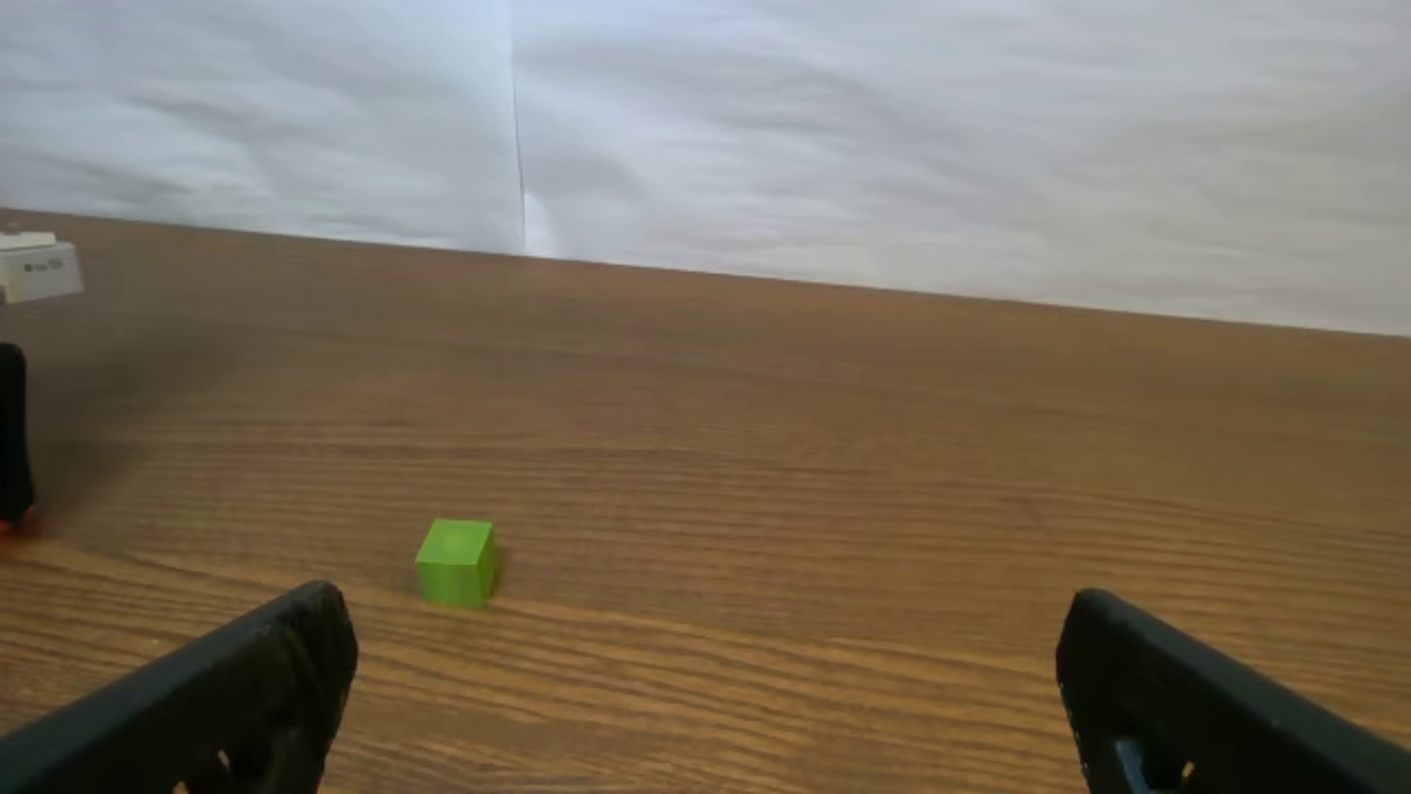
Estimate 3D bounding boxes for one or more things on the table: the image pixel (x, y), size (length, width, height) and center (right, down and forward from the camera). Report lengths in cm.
1. green cube: [457, 563]; [3.0, 2.7, 2.4]; [-10.8, 7.4, 31.9] cm

